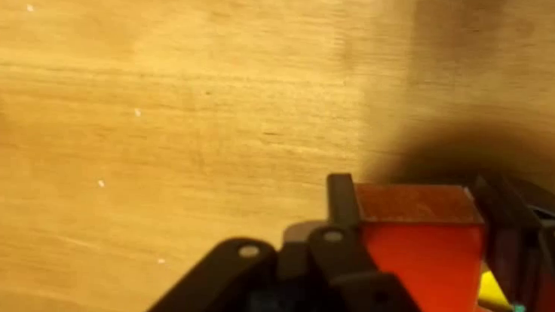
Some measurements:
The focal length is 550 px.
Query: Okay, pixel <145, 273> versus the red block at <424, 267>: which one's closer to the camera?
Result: Closer: the red block at <424, 267>
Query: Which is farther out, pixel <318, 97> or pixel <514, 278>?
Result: Pixel <318, 97> is further away.
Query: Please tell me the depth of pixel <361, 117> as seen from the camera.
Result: Close to 33.2 centimeters.
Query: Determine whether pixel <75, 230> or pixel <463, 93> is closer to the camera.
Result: Looks like pixel <463, 93>.
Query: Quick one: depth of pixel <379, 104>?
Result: 32.4 centimeters, roughly.
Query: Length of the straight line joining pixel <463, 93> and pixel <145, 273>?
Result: 28.8 centimeters or so.
